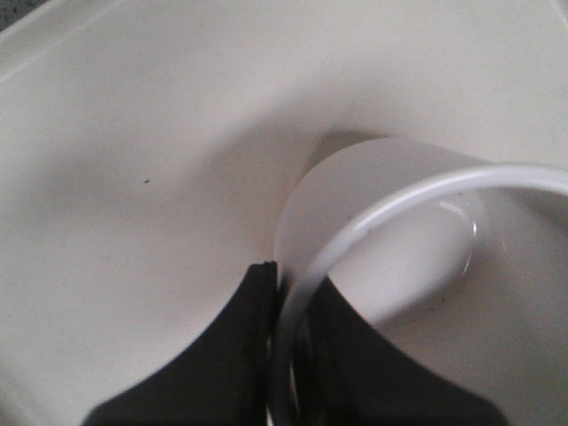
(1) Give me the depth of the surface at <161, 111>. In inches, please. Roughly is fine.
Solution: 7 inches.
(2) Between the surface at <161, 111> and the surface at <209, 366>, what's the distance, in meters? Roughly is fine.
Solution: 0.13 meters.
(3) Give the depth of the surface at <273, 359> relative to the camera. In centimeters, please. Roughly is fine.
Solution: 9 centimeters.
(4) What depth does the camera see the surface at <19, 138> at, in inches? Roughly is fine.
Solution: 7 inches.
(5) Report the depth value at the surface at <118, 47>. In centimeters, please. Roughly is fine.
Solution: 17 centimeters.
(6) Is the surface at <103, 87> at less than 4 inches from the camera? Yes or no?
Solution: No.
